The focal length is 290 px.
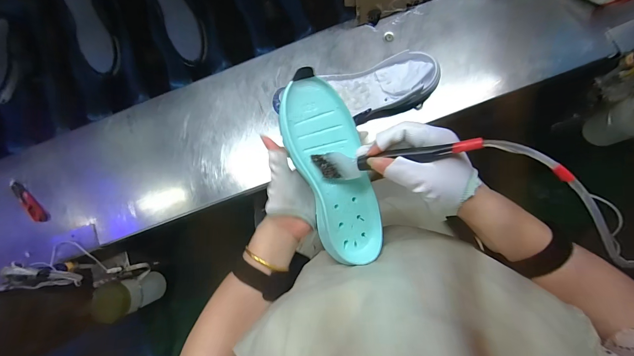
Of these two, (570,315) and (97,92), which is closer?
(570,315)

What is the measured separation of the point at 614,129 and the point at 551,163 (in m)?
0.436

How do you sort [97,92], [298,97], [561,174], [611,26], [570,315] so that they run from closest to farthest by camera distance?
[570,315] → [561,174] → [298,97] → [611,26] → [97,92]

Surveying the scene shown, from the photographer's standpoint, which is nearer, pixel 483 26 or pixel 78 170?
pixel 483 26

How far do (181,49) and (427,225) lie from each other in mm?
599

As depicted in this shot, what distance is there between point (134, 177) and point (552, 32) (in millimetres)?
780

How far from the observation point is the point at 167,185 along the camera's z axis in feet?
1.737

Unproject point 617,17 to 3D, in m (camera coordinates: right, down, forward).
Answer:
(0.488, -0.262, 0.464)

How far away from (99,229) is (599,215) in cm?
71.1

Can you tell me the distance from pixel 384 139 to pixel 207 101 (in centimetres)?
38.3

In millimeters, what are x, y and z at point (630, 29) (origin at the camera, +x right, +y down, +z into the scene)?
(497, -235, 453)

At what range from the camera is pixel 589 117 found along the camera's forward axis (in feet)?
1.806

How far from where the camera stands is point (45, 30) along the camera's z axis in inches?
25.10

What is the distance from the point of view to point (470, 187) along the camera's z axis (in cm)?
27.4

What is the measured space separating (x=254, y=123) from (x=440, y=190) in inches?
14.06

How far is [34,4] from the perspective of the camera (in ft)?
2.058

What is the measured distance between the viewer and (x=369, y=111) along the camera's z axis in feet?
1.533

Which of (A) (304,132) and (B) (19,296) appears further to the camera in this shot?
(B) (19,296)

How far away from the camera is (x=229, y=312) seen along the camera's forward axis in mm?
318

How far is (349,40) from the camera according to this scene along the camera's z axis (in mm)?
524

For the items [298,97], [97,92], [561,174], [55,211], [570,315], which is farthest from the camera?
[97,92]

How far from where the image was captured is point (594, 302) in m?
0.261

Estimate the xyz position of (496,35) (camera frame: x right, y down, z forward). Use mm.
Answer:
(305, -242, 485)
